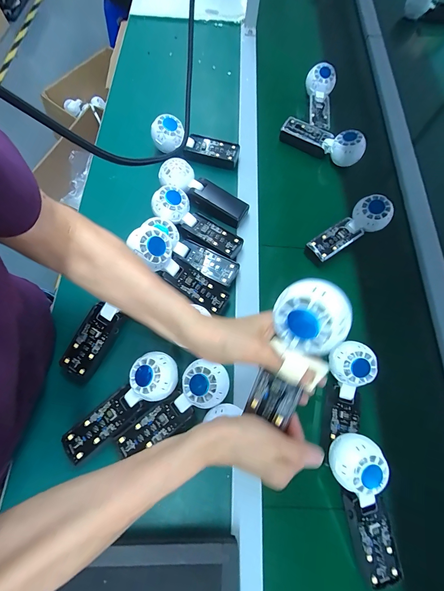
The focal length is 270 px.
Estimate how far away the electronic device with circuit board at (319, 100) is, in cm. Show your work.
Edge pixels: (325, 61), (316, 127)
Physical span ≈ 14.1 cm
Span in the image = √((325 - 316)² + (127 - 61)²) = 67 px
Distance from the camera = focal length × physical span / span in the image = 270 × 14.1 / 67 = 56.8 cm
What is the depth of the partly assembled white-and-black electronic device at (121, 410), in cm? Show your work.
Edge pixels: (70, 460), (172, 358)
Physical span ≈ 18.9 cm
Span in the image = √((172 - 70)² + (460 - 358)²) = 144 px
Distance from the camera = focal length × physical span / span in the image = 270 × 18.9 / 144 = 35.4 cm
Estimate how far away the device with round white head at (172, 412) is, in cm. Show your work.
Edge pixels: (126, 457), (219, 365)
Physical span ≈ 17.3 cm
Span in the image = √((219 - 126)² + (457 - 365)²) = 131 px
Distance from the camera = focal length × physical span / span in the image = 270 × 17.3 / 131 = 35.7 cm
